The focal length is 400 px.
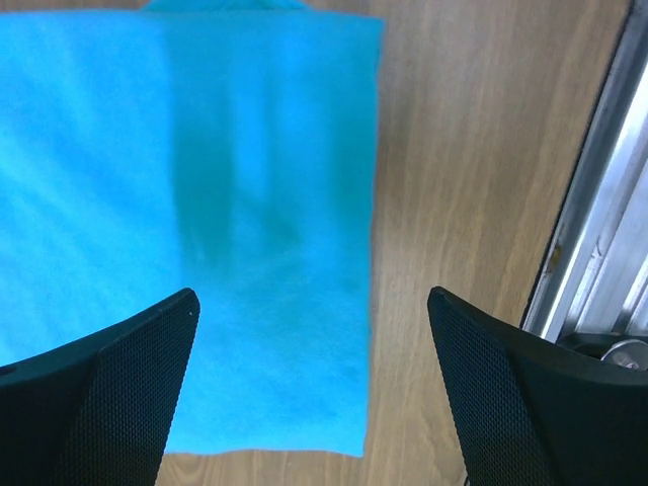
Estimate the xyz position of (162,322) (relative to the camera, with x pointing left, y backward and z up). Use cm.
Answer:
(4.9, -11.8, -2.3)

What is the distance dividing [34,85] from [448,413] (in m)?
0.275

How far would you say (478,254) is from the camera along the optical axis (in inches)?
7.97

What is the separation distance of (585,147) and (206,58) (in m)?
0.172

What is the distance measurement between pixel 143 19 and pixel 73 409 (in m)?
0.142

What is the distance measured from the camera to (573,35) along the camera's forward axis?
162mm

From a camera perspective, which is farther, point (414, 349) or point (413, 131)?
point (414, 349)

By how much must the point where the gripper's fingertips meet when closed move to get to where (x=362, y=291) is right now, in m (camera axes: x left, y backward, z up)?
(-0.025, -0.059, -0.004)

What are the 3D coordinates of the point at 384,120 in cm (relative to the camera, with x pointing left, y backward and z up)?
(-2.5, -17.3, 5.4)

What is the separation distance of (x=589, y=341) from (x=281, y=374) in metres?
0.177

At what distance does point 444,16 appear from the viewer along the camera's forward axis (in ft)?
0.514

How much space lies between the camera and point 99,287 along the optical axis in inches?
7.89

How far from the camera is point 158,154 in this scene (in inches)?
6.83

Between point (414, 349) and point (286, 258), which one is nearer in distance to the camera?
point (286, 258)

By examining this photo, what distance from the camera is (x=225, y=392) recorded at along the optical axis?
0.233 m

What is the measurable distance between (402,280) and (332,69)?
108 mm

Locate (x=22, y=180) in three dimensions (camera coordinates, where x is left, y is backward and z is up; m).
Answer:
(0.135, -0.175, 0.029)

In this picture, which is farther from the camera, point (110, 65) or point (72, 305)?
point (72, 305)

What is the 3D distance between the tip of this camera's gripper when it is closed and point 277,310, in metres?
0.067

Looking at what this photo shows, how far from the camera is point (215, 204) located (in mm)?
185

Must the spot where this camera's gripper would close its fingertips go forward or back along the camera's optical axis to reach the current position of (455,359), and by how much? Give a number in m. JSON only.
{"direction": "back", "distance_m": 0.029}

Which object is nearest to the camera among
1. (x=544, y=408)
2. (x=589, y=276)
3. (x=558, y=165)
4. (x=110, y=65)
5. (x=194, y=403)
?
(x=544, y=408)

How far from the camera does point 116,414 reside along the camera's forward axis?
0.093 m

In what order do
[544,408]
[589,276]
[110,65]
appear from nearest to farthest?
[544,408] < [110,65] < [589,276]

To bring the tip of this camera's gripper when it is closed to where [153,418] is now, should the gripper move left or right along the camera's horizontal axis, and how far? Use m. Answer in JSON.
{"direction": "left", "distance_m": 0.043}

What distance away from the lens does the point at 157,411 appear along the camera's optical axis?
114 mm

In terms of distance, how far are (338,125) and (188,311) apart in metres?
0.098
